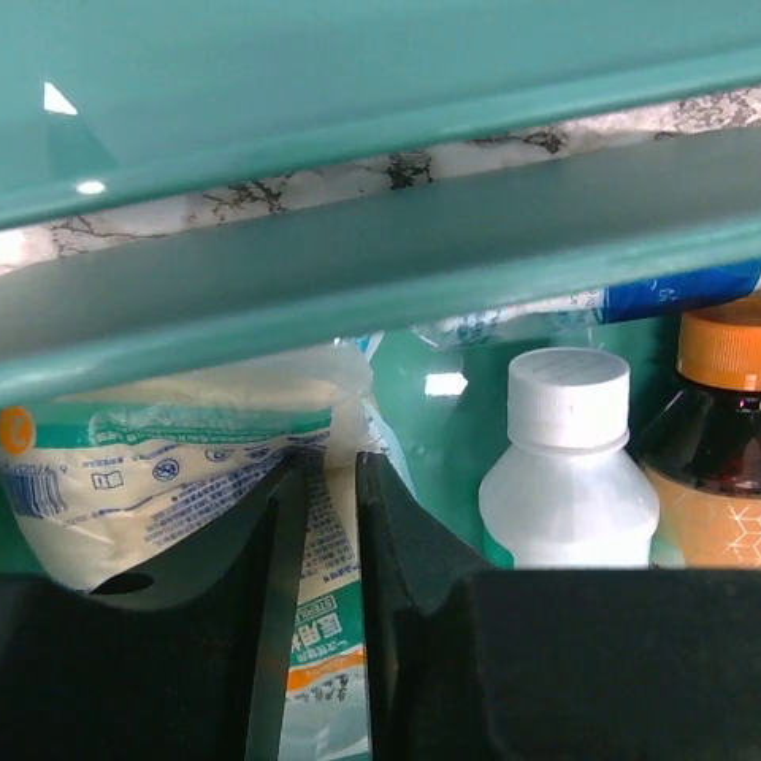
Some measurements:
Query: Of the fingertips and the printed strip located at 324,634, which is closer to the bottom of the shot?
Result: the printed strip located at 324,634
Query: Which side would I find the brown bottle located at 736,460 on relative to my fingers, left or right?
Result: right
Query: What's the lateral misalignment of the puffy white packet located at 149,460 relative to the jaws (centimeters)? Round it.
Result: left: 4
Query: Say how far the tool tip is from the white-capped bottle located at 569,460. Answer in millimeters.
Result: 58
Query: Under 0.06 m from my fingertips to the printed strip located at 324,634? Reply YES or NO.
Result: YES
